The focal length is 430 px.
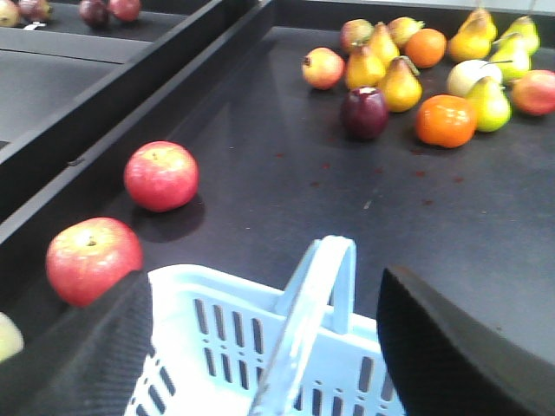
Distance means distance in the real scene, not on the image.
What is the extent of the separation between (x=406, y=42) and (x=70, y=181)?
0.71 meters

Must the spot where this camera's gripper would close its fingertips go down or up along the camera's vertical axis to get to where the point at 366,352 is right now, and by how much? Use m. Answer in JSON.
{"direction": "down", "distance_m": 0.077}

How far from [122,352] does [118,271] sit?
0.37 metres

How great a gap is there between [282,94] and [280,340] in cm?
71.5

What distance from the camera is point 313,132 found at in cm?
73.7

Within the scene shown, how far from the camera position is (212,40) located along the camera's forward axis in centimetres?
106.2

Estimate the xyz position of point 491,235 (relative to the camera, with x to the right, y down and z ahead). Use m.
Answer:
(0.279, 0.056, 0.537)

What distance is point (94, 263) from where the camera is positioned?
1.432 feet

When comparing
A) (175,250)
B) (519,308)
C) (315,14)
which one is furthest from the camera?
(315,14)

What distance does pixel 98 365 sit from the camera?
0.277 feet

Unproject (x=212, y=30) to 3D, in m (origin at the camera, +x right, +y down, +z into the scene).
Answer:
(-0.134, -0.390, 1.050)

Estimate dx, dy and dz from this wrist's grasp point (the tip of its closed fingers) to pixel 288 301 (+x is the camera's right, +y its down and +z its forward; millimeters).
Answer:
(14, 46, 175)

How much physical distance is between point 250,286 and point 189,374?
0.14 m

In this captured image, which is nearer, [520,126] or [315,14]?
[520,126]

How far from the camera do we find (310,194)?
24.09 inches

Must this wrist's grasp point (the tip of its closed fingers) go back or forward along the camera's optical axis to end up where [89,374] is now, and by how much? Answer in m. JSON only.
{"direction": "back", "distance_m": 0.041}

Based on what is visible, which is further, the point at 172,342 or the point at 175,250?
the point at 175,250

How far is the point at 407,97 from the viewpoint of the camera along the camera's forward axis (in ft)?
2.41

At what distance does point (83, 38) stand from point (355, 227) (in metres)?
0.78

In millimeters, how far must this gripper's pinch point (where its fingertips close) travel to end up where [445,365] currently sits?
50

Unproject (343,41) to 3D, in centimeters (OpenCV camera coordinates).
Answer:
(16.8, -32.7, 93.9)

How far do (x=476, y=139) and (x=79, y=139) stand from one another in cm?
63.8

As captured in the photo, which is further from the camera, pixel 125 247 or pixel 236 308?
pixel 125 247

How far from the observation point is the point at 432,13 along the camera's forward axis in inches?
39.24

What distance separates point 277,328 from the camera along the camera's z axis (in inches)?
12.28

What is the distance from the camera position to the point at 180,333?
354 millimetres

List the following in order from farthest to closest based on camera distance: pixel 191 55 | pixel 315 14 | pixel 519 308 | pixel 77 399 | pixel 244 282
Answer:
pixel 315 14, pixel 191 55, pixel 519 308, pixel 244 282, pixel 77 399
